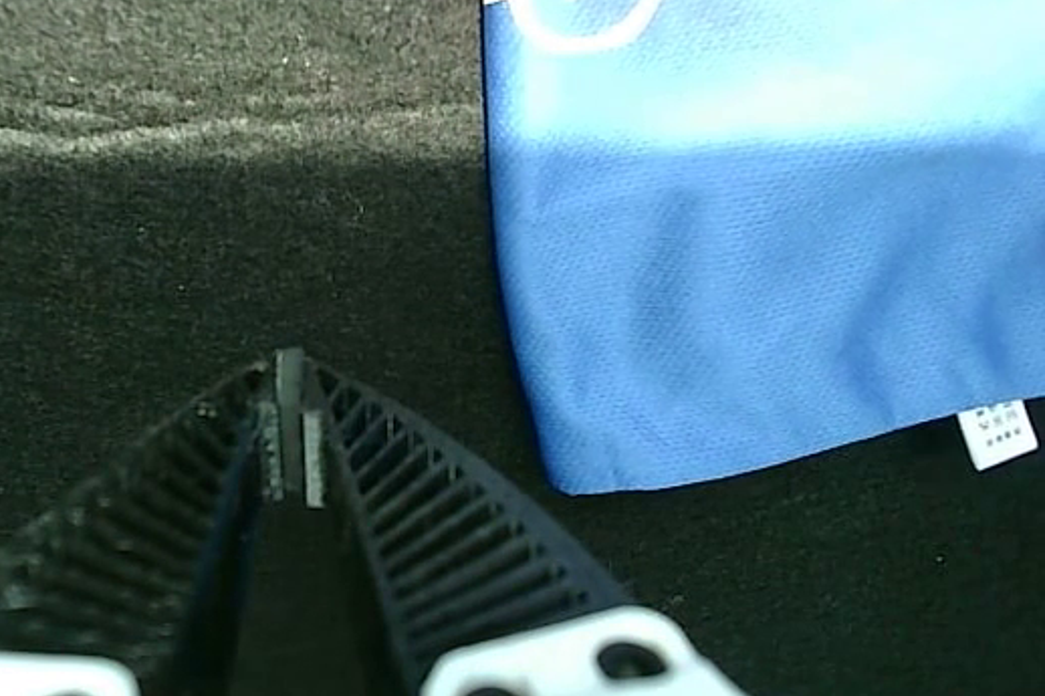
- Judging by the image, how wide do you think the small white tag at (x=1003, y=430) is in m? Reply in plain English.
- 0.016 m, roughly.
